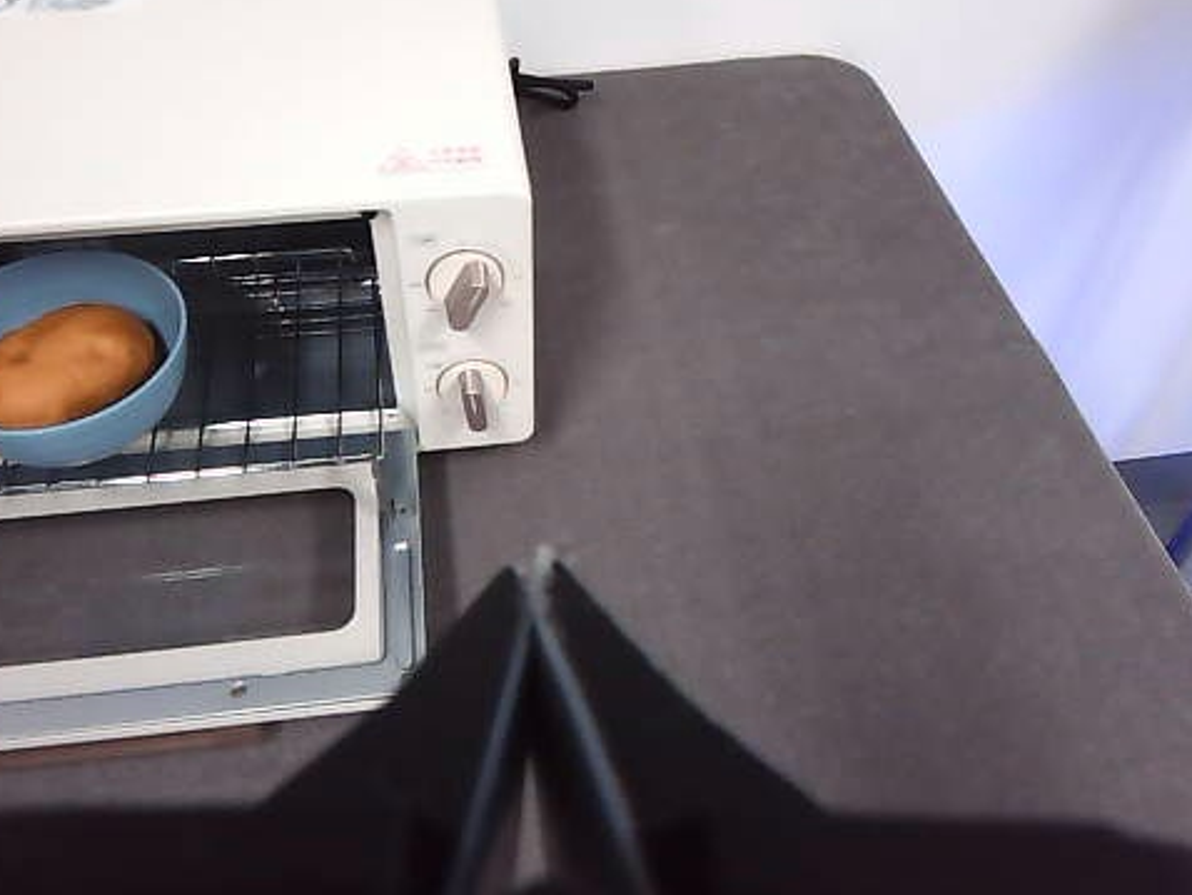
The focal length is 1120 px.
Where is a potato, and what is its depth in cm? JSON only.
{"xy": [61, 357], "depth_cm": 51.3}
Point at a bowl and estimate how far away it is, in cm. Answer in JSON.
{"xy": [130, 410], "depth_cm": 51.4}
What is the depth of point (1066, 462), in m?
0.660
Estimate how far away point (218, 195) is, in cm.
49.1
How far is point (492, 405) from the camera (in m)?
0.602
